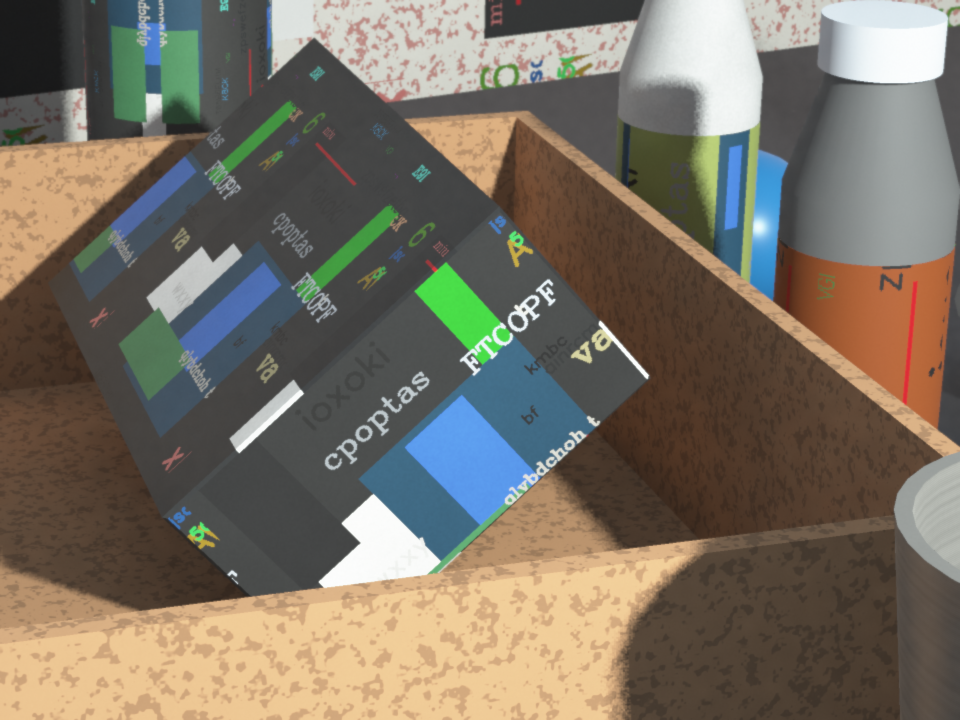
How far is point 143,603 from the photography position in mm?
582

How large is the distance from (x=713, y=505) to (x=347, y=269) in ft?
0.400

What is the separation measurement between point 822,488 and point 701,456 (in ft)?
0.229

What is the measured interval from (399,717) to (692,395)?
0.198 m

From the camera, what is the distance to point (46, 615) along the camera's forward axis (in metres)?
0.576

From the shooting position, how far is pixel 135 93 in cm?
75.4

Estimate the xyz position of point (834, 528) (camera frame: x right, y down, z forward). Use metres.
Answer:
(0.067, 0.032, 0.460)

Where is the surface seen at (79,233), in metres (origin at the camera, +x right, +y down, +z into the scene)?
(-0.115, -0.036, 0.698)

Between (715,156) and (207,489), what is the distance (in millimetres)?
236

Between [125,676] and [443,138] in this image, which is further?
[443,138]

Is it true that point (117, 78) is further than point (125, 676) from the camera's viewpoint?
Yes

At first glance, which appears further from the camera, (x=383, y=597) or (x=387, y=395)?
(x=387, y=395)

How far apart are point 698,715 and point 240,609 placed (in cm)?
9.5

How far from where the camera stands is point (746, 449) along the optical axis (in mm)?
588

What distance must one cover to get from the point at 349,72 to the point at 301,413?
5.35 inches

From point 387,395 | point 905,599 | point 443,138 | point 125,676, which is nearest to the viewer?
point 905,599

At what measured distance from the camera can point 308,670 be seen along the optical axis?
0.431m

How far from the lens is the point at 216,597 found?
0.586 m

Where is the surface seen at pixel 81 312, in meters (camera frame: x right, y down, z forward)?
(-0.104, -0.012, 0.634)

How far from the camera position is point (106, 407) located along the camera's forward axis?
69.7 cm

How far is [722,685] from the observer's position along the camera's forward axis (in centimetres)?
46.0

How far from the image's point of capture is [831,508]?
0.546 metres

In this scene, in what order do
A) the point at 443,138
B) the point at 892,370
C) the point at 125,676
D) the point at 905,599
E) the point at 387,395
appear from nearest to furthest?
1. the point at 905,599
2. the point at 125,676
3. the point at 387,395
4. the point at 892,370
5. the point at 443,138
